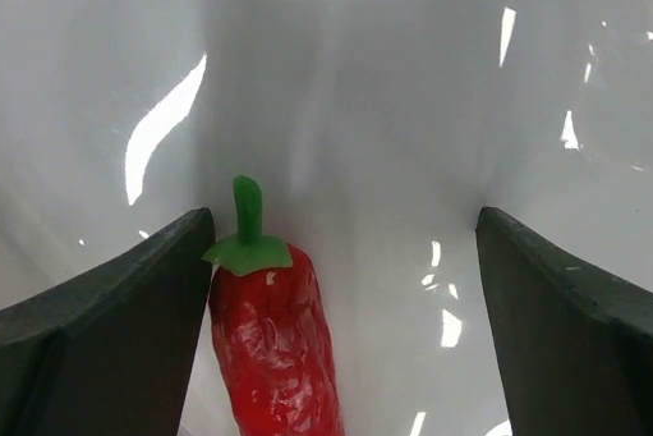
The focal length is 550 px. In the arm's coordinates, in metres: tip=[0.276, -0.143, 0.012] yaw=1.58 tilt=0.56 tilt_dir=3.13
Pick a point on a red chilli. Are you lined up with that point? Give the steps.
Red chilli: at (275, 357)
Spot straight below the gripper: (345, 220)
Error right in the image: about -0.016 m
Error up in the image: about -0.020 m
Image right, in the arm's axes = (cos(yaw), sin(yaw)) = (cos(1.58), sin(1.58)) = (-0.009, 1.000)
Image up, in the arm's axes = (-sin(yaw), cos(yaw)) = (-1.000, -0.009)
Move = error right * image right + error up * image up = -0.016 * (-0.009, 1.000) + (-0.020) * (-1.000, -0.009) = (0.020, -0.016) m
Target = tip + move = (0.276, -0.143) + (0.020, -0.016) = (0.296, -0.159) m
Distance to move = sqrt(0.020^2 + (-0.016)^2) = 0.026 m
Lined up (within 0.02 m)? 0.026 >= 0.02, so no
